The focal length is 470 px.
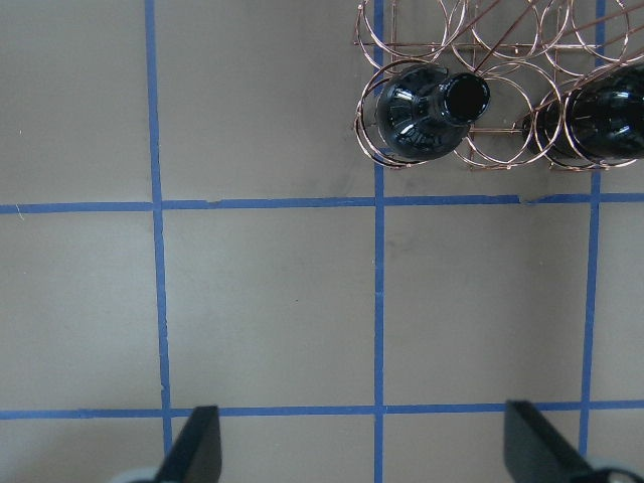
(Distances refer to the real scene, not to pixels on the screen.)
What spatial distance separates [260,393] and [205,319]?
10.6cm

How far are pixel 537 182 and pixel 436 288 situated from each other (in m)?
0.160

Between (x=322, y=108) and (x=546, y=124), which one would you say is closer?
(x=546, y=124)

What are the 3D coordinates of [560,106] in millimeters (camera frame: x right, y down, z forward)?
(203, -116, 400)

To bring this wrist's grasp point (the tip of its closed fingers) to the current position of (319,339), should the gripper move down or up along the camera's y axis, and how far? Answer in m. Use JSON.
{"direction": "down", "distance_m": 0.054}

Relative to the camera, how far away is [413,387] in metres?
0.537

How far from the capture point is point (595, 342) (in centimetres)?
53.2

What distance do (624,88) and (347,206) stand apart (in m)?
0.271

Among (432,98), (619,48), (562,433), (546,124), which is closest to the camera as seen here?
(432,98)

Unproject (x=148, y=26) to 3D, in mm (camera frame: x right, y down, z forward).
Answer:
(-186, -227, 494)

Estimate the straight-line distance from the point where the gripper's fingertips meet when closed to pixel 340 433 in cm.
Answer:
41.7

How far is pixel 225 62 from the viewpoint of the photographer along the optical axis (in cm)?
49.8

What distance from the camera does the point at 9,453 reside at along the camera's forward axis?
1.795ft

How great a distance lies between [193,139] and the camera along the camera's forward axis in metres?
0.507

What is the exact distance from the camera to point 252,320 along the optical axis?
52.9 cm

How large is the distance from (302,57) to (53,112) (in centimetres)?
27.5

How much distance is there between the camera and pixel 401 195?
1.685 ft

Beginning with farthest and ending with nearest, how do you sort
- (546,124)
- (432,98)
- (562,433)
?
(562,433), (546,124), (432,98)

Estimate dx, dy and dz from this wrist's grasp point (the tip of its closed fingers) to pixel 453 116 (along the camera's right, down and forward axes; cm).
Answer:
(5.9, -12.7, 9.7)

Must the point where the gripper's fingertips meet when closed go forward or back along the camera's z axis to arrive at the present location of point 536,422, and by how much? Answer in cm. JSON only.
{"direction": "back", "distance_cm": 3.2}

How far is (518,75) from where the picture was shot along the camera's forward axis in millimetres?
500

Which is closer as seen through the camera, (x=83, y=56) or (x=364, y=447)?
(x=83, y=56)

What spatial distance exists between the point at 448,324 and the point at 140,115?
41.0 cm

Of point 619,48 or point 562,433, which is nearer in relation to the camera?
point 619,48

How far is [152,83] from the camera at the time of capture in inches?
19.71

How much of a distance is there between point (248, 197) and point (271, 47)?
16.1 cm

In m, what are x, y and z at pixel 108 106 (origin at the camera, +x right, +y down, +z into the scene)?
(-0.233, -0.146, 0.504)
